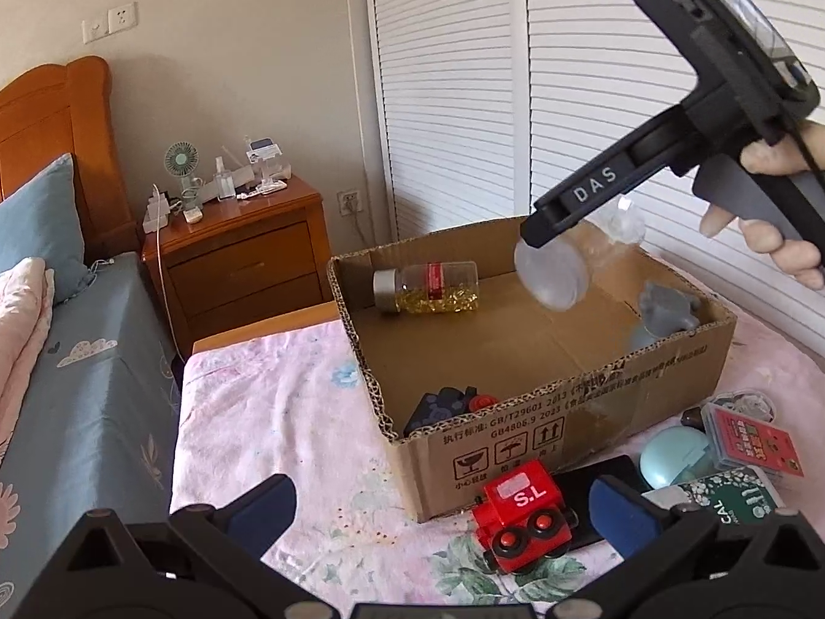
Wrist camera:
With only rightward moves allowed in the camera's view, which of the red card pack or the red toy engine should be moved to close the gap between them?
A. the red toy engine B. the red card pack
A
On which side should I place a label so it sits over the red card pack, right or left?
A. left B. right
B
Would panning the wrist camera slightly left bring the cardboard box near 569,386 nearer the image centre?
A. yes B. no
B
